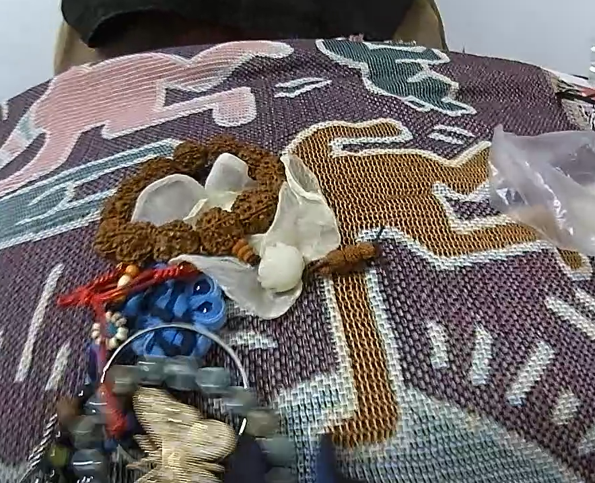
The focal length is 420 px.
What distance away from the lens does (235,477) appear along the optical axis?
9.0cm

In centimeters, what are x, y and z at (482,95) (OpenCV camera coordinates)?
(13.7, -11.8, 28.1)

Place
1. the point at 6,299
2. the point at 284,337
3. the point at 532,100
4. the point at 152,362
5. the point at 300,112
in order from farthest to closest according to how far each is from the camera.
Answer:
1. the point at 532,100
2. the point at 300,112
3. the point at 6,299
4. the point at 284,337
5. the point at 152,362

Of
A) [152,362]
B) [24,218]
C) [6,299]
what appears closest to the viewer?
[152,362]

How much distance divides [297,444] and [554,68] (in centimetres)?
102.6

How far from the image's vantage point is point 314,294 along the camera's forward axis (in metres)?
0.16

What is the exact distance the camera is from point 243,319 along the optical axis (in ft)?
0.50

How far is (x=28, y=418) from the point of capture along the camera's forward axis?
12.4 cm

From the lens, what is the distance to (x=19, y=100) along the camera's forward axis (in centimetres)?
29.6

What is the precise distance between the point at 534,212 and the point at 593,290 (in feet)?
0.16

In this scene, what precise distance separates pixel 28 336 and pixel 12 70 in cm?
168.6

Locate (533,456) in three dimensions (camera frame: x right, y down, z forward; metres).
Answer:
(0.081, 0.066, 0.109)

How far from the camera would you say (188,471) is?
10.0 cm

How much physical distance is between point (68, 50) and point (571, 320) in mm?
575

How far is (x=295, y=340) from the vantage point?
0.14 meters

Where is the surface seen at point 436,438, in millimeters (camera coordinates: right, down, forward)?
(46, 61, 117)

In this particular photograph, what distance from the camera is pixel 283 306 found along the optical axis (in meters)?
0.15

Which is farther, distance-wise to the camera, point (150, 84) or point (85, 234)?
point (150, 84)

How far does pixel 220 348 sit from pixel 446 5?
1.46 meters

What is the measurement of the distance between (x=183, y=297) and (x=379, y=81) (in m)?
0.23

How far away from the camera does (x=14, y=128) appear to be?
28.9 cm

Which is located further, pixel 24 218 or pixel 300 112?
pixel 300 112

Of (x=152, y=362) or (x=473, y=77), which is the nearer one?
(x=152, y=362)
